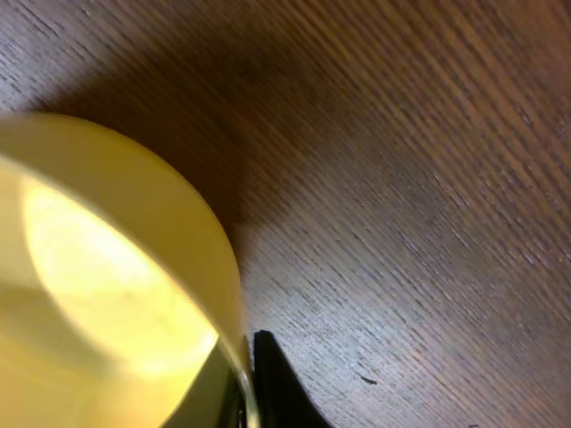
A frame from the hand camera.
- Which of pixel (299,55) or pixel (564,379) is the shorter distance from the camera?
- pixel (299,55)
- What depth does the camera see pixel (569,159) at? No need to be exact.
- about 10 cm
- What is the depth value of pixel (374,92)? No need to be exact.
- about 9 cm
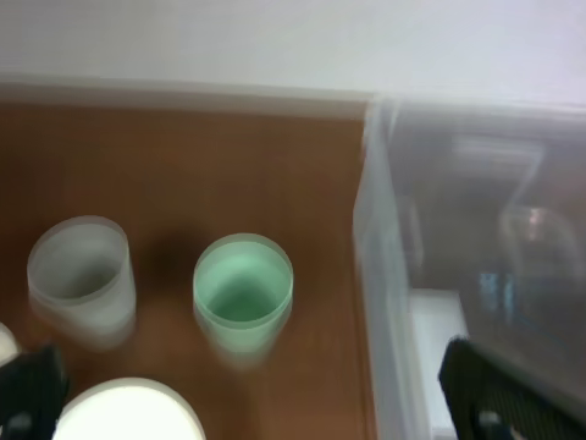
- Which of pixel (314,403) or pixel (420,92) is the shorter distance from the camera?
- pixel (314,403)
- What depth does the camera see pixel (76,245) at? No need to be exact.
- about 33 cm
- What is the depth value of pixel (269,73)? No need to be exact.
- about 56 cm
